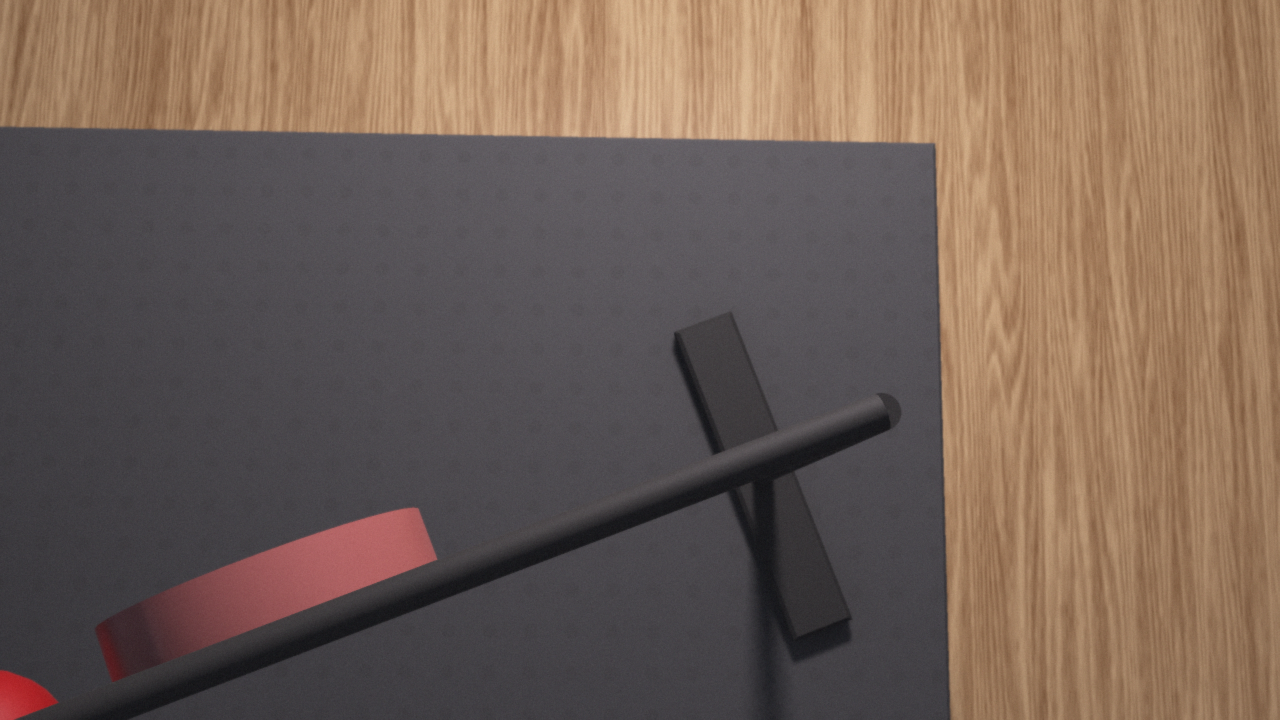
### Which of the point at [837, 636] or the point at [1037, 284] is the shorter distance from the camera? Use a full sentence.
Of the point at [837, 636] and the point at [1037, 284], the lower depth value goes to the point at [837, 636].

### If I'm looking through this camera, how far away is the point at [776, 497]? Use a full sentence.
The camera is separated from the point at [776, 497] by 603 mm.

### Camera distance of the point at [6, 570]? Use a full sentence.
In camera coordinates, the point at [6, 570] has a depth of 602 mm.

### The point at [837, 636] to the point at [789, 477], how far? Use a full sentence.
distance from the point at [837, 636] to the point at [789, 477] is roughly 81 mm

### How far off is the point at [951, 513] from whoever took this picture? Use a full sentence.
Seen from the camera, the point at [951, 513] lies at a depth of 1232 mm.

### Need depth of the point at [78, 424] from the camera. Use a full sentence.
The camera's distance to the point at [78, 424] comes out to 613 mm.

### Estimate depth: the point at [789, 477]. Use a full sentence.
The point at [789, 477] appears at a camera distance of 605 mm.

